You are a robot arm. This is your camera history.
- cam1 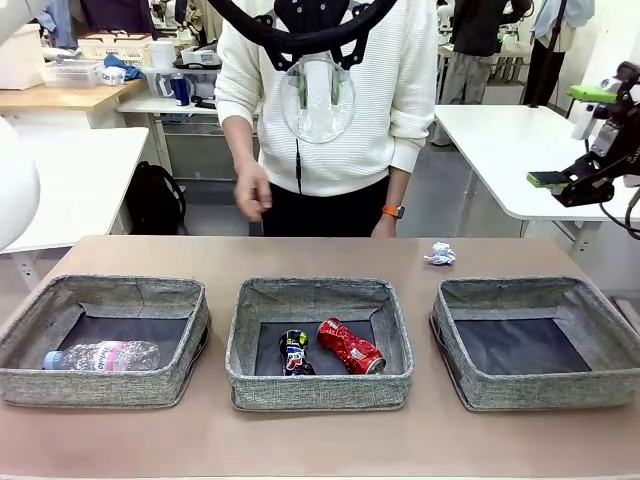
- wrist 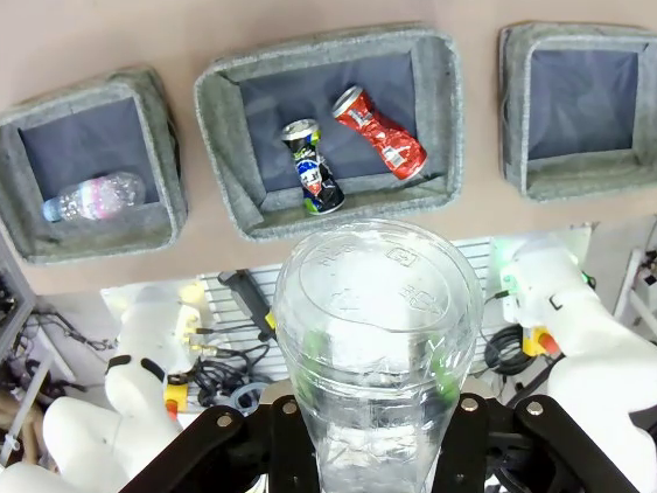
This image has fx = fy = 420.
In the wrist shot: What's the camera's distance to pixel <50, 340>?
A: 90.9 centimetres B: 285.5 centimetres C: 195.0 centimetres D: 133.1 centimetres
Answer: C: 195.0 centimetres
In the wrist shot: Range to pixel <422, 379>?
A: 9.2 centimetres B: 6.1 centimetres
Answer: A: 9.2 centimetres
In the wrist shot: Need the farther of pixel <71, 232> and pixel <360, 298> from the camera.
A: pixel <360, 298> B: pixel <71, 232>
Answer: B: pixel <71, 232>
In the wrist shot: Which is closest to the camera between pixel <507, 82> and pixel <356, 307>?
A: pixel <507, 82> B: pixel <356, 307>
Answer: B: pixel <356, 307>
